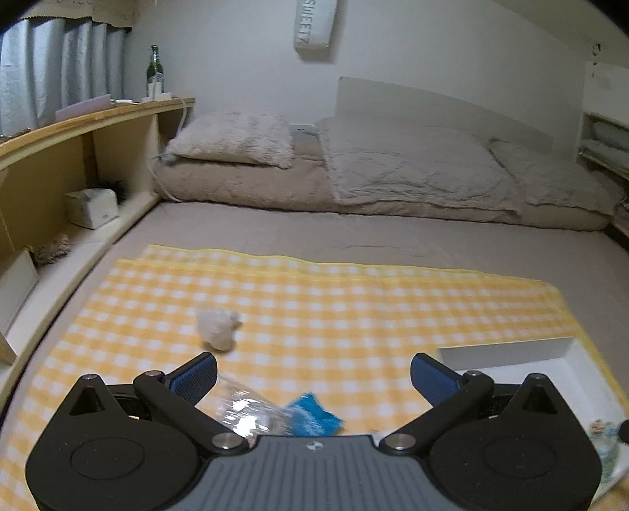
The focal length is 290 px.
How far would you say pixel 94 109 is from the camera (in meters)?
0.414

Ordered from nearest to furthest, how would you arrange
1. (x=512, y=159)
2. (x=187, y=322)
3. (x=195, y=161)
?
(x=187, y=322) → (x=195, y=161) → (x=512, y=159)

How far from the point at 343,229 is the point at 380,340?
378 millimetres

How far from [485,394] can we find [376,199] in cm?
79.7

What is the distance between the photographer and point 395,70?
89.5 centimetres

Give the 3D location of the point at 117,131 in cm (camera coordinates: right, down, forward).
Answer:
(-60.4, -48.0, 65.6)

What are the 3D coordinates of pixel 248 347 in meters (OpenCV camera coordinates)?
(-0.094, 0.086, 0.407)

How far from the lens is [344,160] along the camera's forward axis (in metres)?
0.819

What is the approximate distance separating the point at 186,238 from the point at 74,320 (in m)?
0.330

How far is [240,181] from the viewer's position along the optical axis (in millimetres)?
775

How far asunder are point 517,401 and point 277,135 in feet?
2.984

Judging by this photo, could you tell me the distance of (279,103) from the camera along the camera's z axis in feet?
3.200

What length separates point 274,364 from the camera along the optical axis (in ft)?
1.273

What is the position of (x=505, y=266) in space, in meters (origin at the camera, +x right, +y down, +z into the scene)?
(0.496, -0.053, 0.643)

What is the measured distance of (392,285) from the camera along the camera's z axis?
0.551m

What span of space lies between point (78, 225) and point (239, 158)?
1.662 feet

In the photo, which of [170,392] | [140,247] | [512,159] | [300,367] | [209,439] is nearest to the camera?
[209,439]

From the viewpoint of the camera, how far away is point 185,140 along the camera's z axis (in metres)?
0.722

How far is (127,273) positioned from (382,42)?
1168mm

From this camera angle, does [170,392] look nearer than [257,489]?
No

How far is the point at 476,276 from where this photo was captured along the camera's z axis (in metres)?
0.588

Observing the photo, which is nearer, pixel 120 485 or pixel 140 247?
pixel 120 485

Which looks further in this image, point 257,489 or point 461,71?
point 461,71
